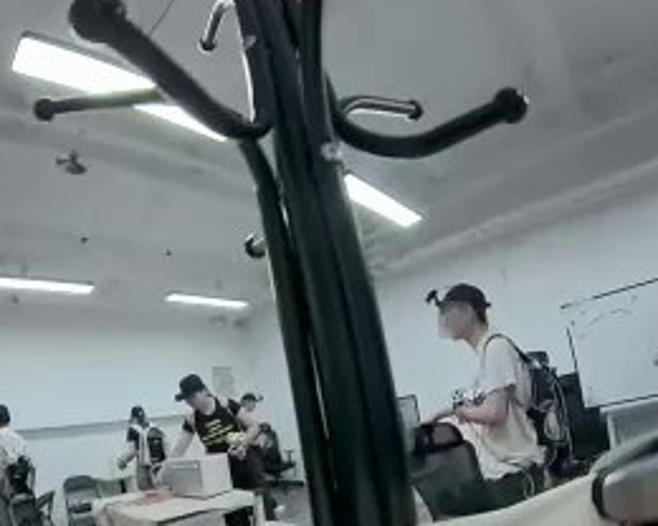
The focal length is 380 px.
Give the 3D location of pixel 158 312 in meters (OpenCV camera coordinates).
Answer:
(-2.565, 0.673, 5.360)

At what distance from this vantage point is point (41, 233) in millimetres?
3301

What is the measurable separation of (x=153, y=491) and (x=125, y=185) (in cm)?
264.6

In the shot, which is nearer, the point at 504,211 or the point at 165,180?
the point at 165,180

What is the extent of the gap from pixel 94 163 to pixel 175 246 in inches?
70.88

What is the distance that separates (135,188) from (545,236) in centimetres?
418.5

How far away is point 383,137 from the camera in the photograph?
0.226 metres

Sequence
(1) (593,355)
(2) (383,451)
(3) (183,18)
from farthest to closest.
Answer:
(1) (593,355) → (3) (183,18) → (2) (383,451)

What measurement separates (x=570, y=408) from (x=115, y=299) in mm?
5516

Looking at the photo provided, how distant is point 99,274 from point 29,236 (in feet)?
3.462

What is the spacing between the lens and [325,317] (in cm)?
17.7

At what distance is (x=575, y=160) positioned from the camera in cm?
400.8

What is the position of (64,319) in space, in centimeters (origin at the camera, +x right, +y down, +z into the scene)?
(-340.1, 59.5, 417.9)

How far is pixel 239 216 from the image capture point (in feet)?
13.750

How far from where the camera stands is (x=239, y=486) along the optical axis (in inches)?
90.43

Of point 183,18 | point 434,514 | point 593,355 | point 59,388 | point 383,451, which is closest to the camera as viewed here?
point 383,451

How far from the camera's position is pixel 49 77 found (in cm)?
142.1

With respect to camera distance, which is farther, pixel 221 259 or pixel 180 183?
pixel 221 259

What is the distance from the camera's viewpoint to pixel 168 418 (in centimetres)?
479.7

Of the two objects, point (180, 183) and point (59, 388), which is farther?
point (59, 388)

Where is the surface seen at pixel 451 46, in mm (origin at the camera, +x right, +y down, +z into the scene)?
(988, -1725, 2993)

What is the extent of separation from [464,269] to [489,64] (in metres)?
2.243

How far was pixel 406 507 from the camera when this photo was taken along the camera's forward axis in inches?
5.96
